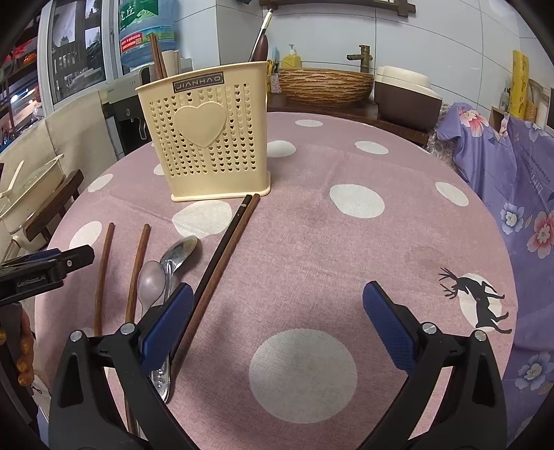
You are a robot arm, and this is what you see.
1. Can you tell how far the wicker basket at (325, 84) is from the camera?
It's 57.5 centimeters away.
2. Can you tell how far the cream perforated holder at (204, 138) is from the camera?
It's 20.1 centimeters away.
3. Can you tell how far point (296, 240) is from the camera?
It's 19.9 centimeters away.
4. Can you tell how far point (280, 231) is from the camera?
It's 20.9 centimeters away.
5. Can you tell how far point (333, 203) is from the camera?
It's 24.0 centimeters away.
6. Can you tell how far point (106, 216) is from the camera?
It's 24.1 centimeters away.
